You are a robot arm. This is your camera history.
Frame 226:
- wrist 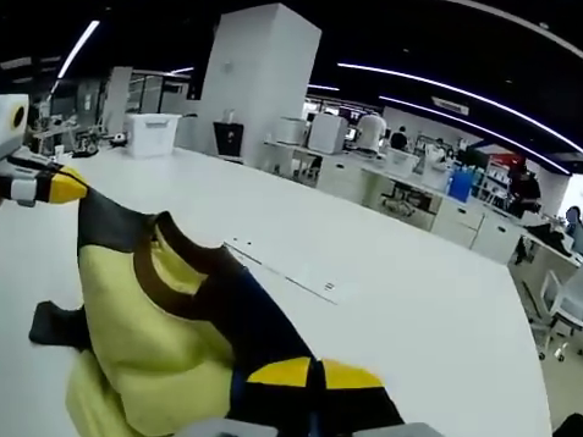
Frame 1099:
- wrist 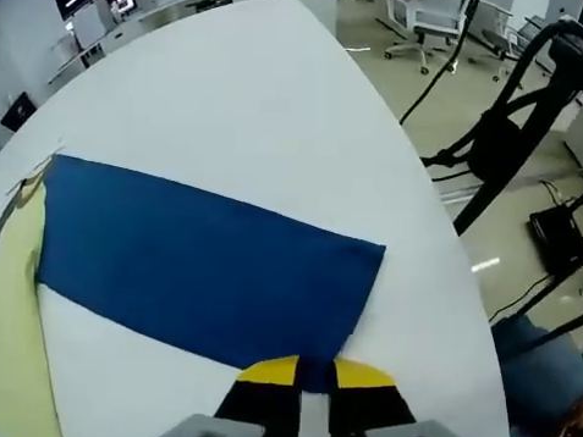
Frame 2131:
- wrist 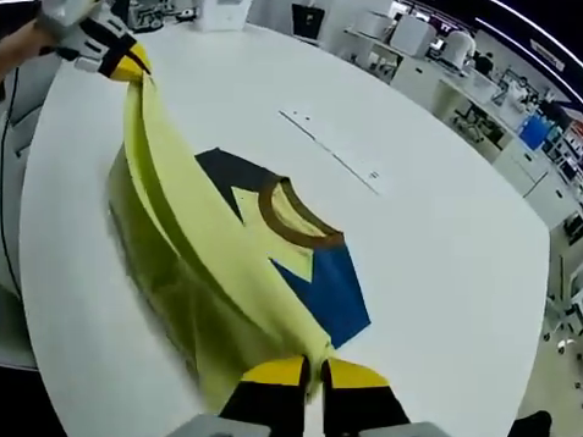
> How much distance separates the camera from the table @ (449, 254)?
I'd say 14.6 inches.
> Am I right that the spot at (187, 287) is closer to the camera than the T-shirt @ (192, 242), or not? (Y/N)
N
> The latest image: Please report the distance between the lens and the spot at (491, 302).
Roughly 12.8 inches from the viewpoint.
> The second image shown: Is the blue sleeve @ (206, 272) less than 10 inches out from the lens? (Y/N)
Y
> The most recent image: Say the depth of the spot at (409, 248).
Around 14.2 inches.
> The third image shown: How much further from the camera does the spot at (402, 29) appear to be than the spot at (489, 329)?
About 55.2 inches.
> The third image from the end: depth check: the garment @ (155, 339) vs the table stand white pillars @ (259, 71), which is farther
The table stand white pillars is further away.
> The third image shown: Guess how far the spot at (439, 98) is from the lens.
Somewhere near 76.6 inches.
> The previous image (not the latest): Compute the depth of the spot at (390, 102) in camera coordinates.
Looks like 55.2 inches.
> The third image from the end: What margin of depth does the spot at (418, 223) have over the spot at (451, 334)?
Approximately 123.1 inches.
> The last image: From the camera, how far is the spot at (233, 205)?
I'd say 13.2 inches.
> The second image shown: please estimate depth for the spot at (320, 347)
Estimated at 4.8 inches.
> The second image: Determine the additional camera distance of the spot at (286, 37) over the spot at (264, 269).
It's 7.8 inches farther away.
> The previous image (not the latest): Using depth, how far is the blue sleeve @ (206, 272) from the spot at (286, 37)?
15.2 inches
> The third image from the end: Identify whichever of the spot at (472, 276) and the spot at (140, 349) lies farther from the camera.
The spot at (472, 276) is the farther one.
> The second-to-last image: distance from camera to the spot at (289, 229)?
6.3 inches from the camera.
